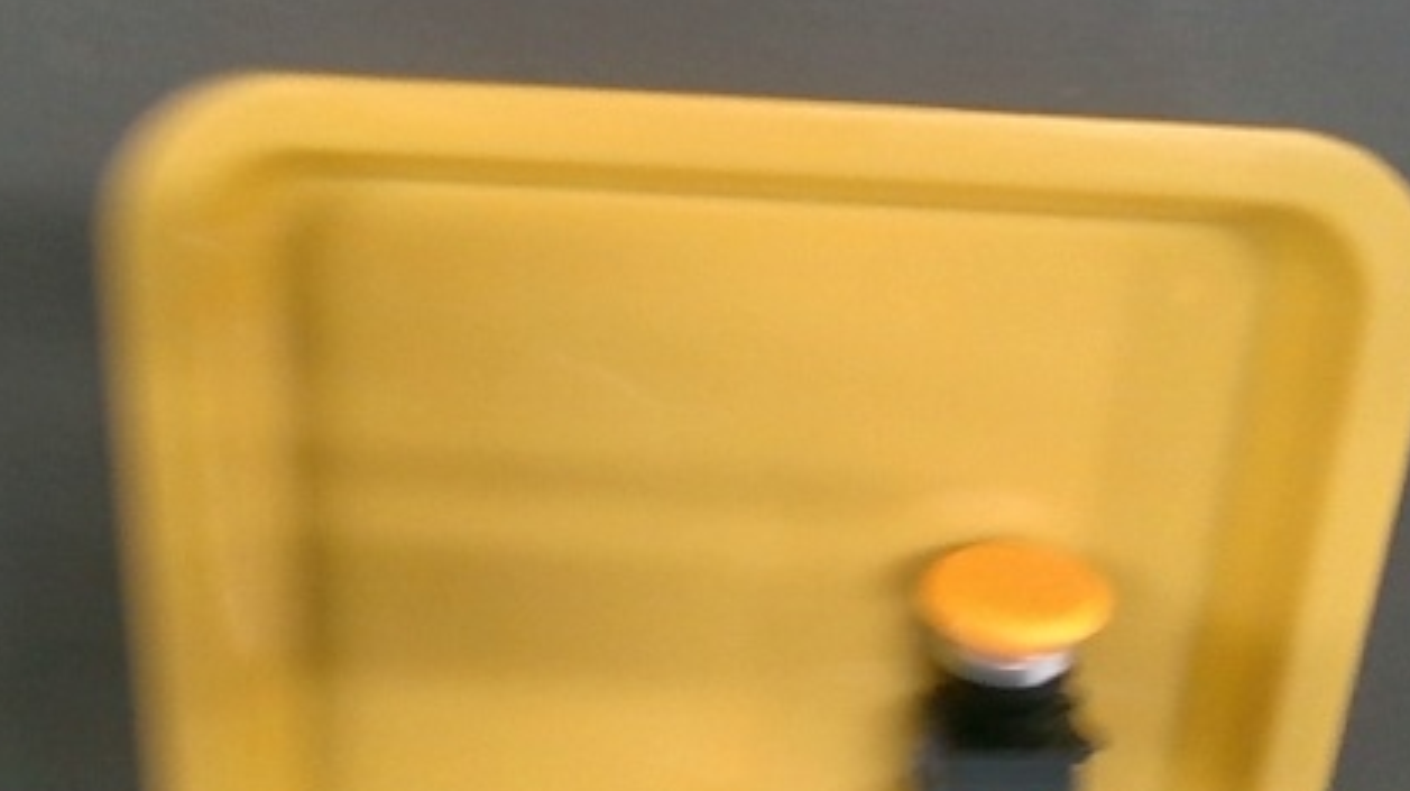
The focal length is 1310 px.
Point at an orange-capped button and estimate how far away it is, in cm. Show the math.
Location: (994, 597)
Endpoints: (917, 600), (1112, 600)
Apparent size = 1112 − 917 = 195 px
Actual size ≈ 4.2 cm
Distance from the camera = focal length × actual size ÷ apparent size = 1310 × 4.2 ÷ 195 = 28.2 cm
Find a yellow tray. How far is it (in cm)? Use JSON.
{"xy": [550, 419], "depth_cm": 30.2}
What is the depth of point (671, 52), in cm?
27.7
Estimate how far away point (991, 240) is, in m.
0.285
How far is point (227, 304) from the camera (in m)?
0.280
